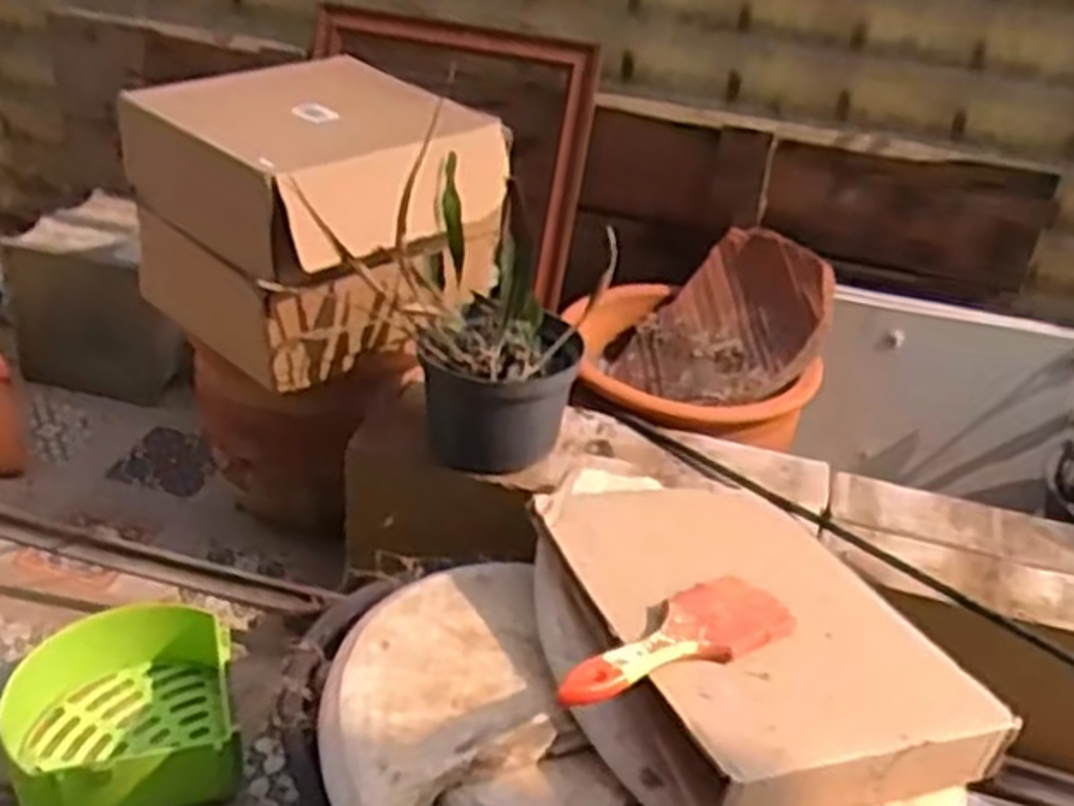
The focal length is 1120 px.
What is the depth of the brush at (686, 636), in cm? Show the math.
Edges: (557, 688), (792, 614)
Physical span across the line of sight ≈ 16.3 cm
Apparent span = √((792 - 557)² + (688 - 614)²) = 246 px
Distance from the camera = focal length × physical span / apparent span = 1120 × 16.3 / 246 = 74.2 cm
